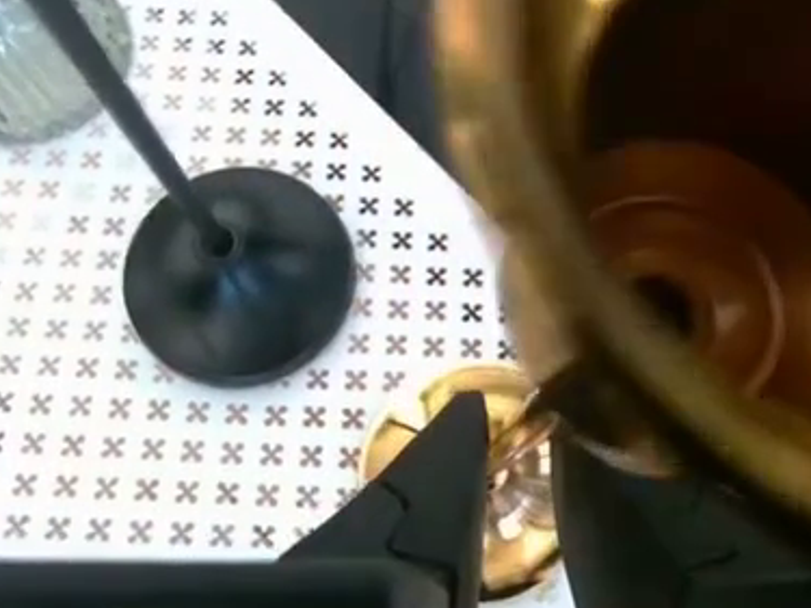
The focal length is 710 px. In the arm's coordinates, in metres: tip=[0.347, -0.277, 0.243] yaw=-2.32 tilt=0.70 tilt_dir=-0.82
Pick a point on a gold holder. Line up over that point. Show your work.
Gold holder: at (517, 537)
Going straight down, the gripper lands at: (473, 477)
Gap right in the image ≈ 0.012 m
Gap up in the image ≈ -0.016 m
Image right, in the arm's axes = (cos(yaw), sin(yaw)) = (cos(-2.32), sin(-2.32)) = (-0.681, -0.732)
Image up, in the arm's axes = (-sin(yaw), cos(yaw)) = (0.732, -0.681)
Move = gap right × image right + gap up × image up = 0.012 × (-0.681, -0.732) + (-0.016) × (0.732, -0.681) = (-0.020, 0.002) m
New position = tip + move = (0.347, -0.277) + (-0.020, 0.002) = (0.327, -0.275) m
Distance to move = √((-0.020)² + 0.002²) = 0.02010 m
Lined up to begin with (within 0.02 m)? 0.02010 ≥ 0.02, so no
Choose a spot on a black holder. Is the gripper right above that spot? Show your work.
Black holder: at (243, 254)
Going straight down, the gripper lands at: (473, 477)
Gap right in the image ≈ -0.064 m
Gap up in the image ≈ 0.056 m
Image right, in the arm's axes = (cos(yaw), sin(yaw)) = (cos(-2.32), sin(-2.32)) = (-0.681, -0.732)
Image up, in the arm's axes = (-sin(yaw), cos(yaw)) = (0.732, -0.681)
Move = gap right × image right + gap up × image up = -0.064 × (-0.681, -0.732) + 0.056 × (0.732, -0.681) = (0.085, 0.009) m
New position = tip + move = (0.347, -0.277) + (0.085, 0.009) = (0.432, -0.268) m
Distance to move = √(0.085² + 0.009²) = 0.085 m
Lined up (within 0.02 m)? 0.085 ≥ 0.02, so no
